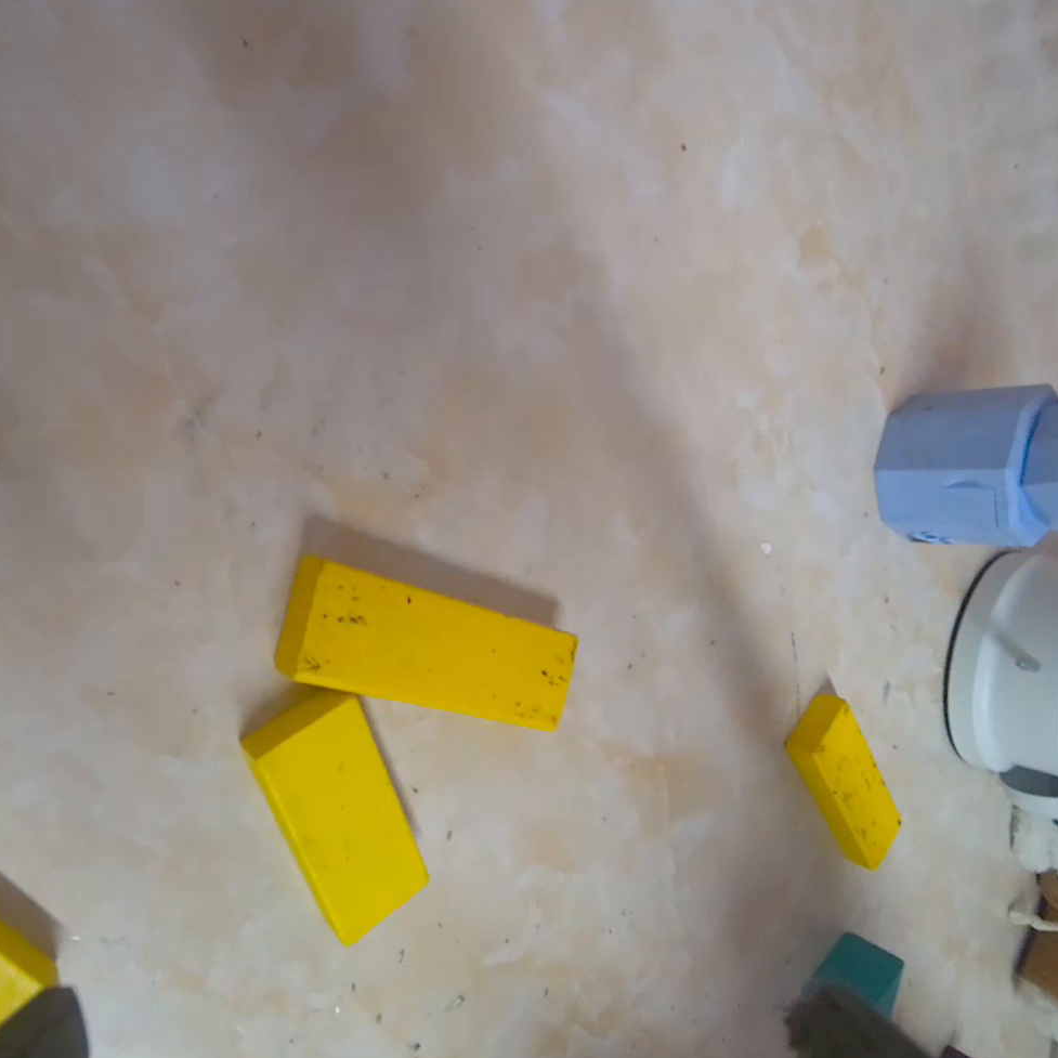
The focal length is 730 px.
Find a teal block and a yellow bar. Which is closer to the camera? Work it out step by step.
Teal block: pixel (857, 963), depth ≈ 35.9 cm
Yellow bar: pixel (380, 638), depth ≈ 19.2 cm
Comparison: 19.2 < 35.9
Answer: yellow bar
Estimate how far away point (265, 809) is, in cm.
19.9
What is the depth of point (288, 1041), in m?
0.212
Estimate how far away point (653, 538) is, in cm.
26.3
